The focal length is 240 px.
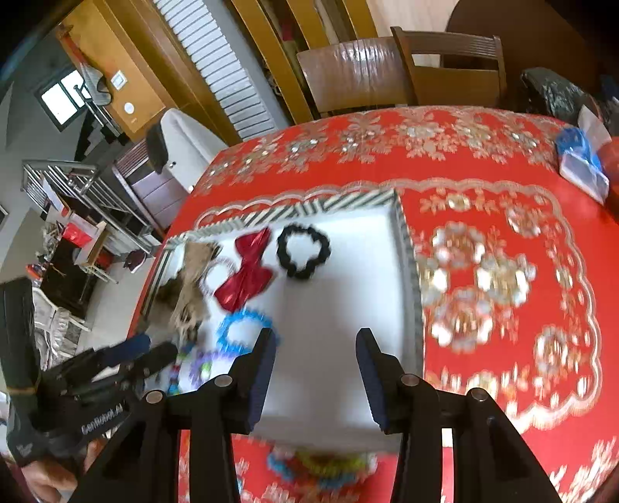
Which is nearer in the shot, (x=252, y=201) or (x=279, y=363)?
(x=279, y=363)

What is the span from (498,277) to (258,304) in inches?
9.64

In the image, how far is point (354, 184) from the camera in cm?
29.4

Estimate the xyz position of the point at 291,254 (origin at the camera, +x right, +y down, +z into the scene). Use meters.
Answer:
(-0.023, -0.023, 0.264)

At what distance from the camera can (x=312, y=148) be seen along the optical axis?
376 mm

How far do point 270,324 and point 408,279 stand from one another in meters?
0.14

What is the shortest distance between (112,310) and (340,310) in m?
2.54

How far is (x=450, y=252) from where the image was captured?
20.6 centimetres

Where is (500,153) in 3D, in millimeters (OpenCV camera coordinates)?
(288, -186, 243)

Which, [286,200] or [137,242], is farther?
[137,242]

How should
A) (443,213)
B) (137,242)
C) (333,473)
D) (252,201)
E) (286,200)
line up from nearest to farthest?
(333,473) → (443,213) → (286,200) → (252,201) → (137,242)

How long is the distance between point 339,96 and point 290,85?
8.16 inches

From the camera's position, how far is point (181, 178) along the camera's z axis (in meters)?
0.74

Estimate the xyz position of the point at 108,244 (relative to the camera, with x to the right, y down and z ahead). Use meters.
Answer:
(-2.406, -0.354, 2.040)

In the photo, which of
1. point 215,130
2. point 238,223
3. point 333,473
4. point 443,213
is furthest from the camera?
point 215,130

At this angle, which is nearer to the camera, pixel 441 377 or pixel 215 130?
pixel 441 377

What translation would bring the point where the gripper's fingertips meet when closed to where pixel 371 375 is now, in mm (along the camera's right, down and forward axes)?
(23, 4, -42)

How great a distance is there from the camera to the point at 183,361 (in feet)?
0.79

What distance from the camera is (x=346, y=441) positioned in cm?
15.3

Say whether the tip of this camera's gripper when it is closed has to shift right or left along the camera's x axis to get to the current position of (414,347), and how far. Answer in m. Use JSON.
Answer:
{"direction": "right", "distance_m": 0.074}

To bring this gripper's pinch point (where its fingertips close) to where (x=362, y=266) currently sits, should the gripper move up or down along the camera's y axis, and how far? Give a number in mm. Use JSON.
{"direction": "up", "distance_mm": 44}

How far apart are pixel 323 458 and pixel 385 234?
216 millimetres

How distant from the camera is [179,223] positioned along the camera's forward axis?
0.41 m

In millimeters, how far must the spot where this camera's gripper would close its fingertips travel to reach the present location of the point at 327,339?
78

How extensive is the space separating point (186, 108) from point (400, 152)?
959 millimetres

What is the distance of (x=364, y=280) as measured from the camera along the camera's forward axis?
0.22 metres

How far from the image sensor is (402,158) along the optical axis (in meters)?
0.29
